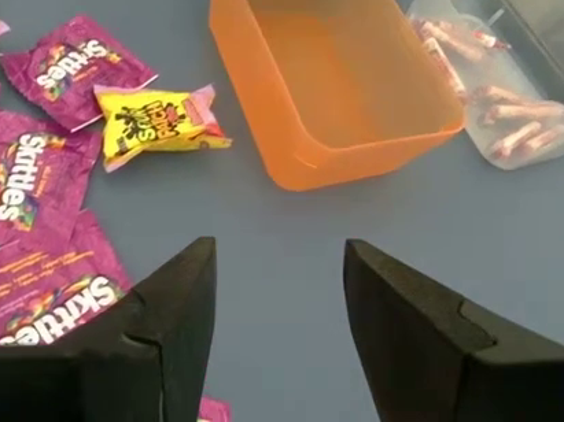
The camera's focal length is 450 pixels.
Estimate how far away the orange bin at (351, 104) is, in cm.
33.0
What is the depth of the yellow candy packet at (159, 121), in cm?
26.4
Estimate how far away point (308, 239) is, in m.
0.29
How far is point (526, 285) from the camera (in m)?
0.33
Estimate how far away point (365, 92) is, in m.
0.36
